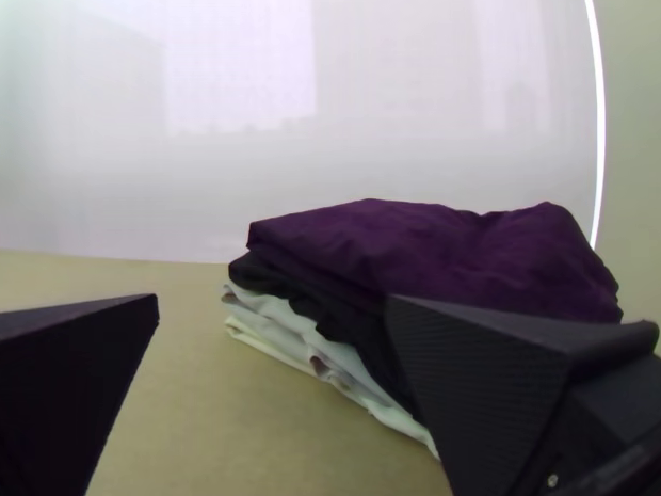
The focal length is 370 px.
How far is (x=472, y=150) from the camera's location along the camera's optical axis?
2.073ft

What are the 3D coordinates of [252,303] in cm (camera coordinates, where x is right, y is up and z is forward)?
(-7.4, -5.4, 34.4)

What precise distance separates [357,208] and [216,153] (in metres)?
0.401

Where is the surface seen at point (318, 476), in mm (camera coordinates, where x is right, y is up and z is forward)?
(-2, -149, 206)

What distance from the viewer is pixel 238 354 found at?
1.108 ft

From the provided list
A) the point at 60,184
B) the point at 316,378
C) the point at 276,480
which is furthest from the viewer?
the point at 60,184

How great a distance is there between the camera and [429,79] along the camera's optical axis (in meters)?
0.594

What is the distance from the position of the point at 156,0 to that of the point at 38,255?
58.0 centimetres

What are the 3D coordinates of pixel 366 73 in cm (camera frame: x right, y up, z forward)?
(7.1, 30.5, 59.4)

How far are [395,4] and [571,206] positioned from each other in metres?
0.540

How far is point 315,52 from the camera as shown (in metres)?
0.583

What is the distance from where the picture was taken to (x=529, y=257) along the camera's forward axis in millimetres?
212

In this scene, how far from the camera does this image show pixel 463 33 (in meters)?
0.564

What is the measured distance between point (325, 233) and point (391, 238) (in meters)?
0.061

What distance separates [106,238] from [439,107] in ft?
2.449

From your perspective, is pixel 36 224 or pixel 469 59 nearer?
pixel 469 59

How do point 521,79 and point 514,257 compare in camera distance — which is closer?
point 514,257

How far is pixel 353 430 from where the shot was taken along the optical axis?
0.248 meters

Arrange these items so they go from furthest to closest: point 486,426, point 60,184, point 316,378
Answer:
1. point 60,184
2. point 316,378
3. point 486,426

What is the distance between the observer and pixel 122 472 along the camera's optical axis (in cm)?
18.4

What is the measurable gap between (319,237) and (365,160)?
0.383m

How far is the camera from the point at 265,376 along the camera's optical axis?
30.9 cm
